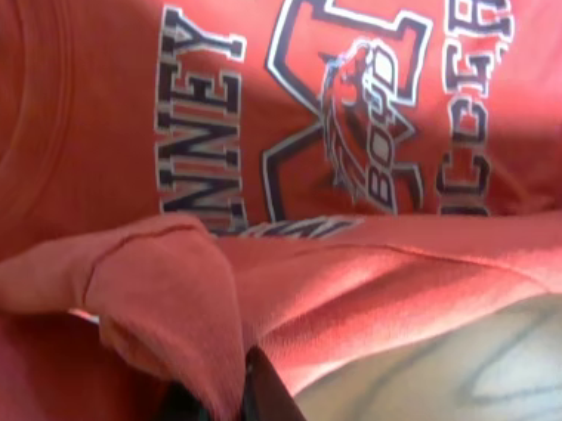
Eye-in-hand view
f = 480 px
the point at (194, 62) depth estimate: 23 centimeters
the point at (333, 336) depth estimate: 22 centimeters
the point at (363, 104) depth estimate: 29 centimeters
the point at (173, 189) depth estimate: 23 centimeters
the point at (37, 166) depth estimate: 20 centimeters
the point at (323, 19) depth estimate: 27 centimeters
